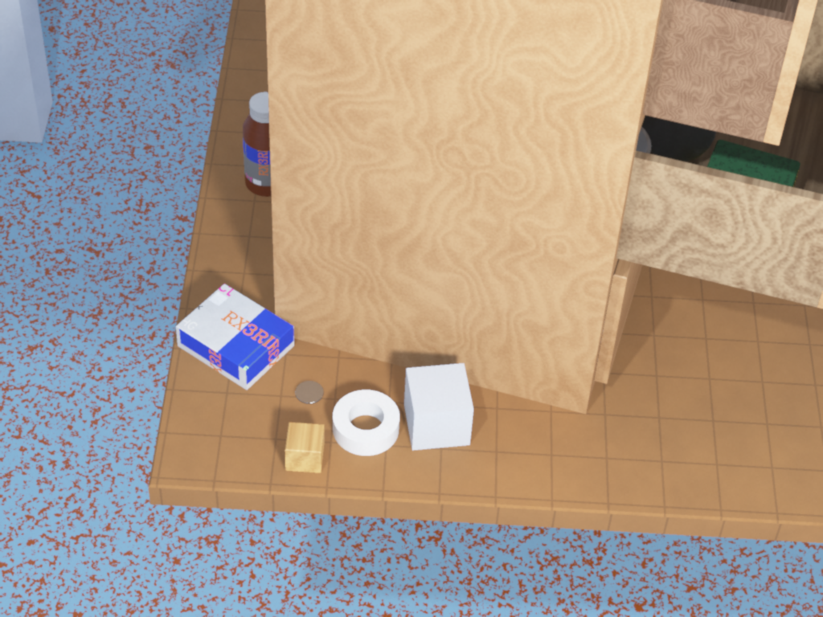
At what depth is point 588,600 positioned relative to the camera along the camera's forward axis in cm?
246.8

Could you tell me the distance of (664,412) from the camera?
1.618 meters

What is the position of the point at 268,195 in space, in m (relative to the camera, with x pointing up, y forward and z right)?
(0.113, 1.780, -0.144)

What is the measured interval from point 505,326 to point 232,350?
0.251m

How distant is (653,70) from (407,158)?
22.1 centimetres

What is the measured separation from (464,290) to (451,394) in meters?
0.093

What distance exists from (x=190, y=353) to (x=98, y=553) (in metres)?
0.930

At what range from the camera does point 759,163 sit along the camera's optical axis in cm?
152.6

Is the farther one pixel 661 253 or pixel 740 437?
pixel 740 437

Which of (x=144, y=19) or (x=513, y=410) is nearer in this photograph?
(x=513, y=410)

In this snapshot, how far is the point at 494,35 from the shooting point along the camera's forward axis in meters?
1.325

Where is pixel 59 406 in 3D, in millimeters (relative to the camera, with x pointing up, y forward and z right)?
(-147, 2656, -525)

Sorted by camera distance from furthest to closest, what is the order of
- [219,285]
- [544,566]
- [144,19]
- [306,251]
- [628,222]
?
1. [144,19]
2. [544,566]
3. [219,285]
4. [306,251]
5. [628,222]

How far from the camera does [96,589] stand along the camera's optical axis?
2.450 m

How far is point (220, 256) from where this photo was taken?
5.659ft

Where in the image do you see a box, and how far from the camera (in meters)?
(235, 336), 1.620 meters

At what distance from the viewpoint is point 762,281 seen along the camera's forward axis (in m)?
1.465

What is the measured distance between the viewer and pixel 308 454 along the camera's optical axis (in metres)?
1.539
